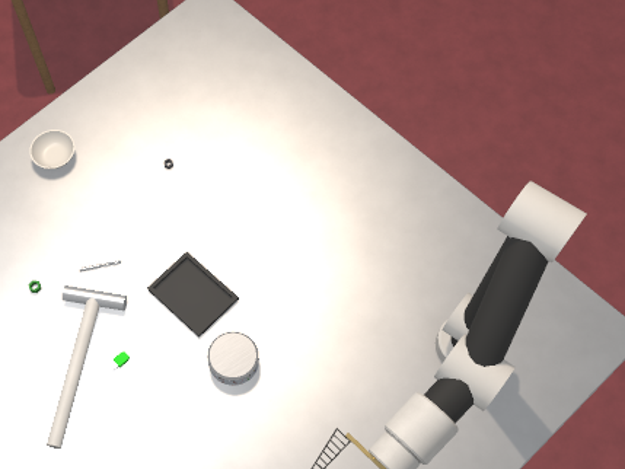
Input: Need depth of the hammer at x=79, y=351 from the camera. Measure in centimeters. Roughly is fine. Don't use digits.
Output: one hundred forty-one centimetres
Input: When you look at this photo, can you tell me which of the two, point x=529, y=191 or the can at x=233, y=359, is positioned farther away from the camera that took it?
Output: the can at x=233, y=359
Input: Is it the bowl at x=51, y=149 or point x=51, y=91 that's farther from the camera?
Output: point x=51, y=91
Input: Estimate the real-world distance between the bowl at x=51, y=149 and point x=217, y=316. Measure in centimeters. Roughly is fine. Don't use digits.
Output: forty-seven centimetres
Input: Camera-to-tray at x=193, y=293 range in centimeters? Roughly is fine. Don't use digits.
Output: one hundred forty-nine centimetres
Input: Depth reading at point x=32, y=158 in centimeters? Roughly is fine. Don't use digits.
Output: one hundred fifty-eight centimetres
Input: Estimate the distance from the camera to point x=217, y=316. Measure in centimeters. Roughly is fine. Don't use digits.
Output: one hundred forty-seven centimetres
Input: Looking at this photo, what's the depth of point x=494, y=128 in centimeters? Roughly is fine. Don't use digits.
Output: two hundred sixty-three centimetres
